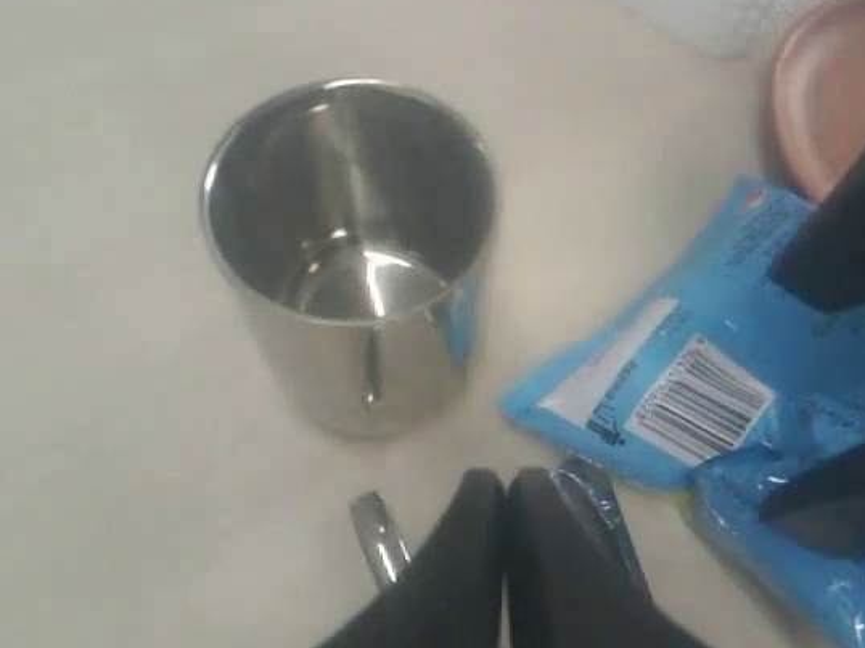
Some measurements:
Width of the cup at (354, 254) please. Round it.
6 cm.
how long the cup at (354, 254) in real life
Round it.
9 cm.
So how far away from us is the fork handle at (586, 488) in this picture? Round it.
23 cm.
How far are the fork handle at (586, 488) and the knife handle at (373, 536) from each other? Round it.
6 cm.
